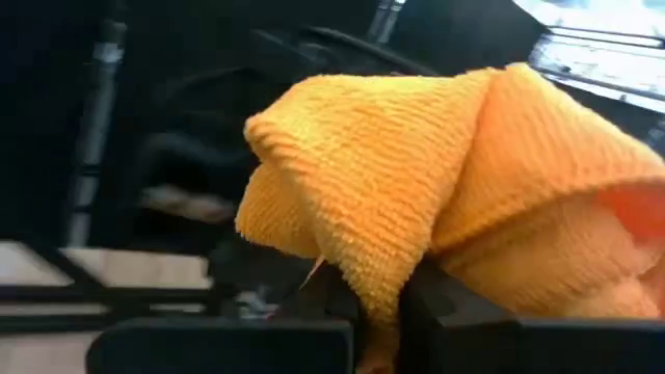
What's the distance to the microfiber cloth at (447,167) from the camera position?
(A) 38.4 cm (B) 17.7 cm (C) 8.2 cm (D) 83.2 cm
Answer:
(C) 8.2 cm
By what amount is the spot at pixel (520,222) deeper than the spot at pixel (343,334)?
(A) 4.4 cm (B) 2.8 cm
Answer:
(A) 4.4 cm
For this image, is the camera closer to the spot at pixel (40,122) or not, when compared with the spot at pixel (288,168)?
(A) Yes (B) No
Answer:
(B) No
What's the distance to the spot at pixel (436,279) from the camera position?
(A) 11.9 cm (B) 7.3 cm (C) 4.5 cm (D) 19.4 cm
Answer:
(B) 7.3 cm
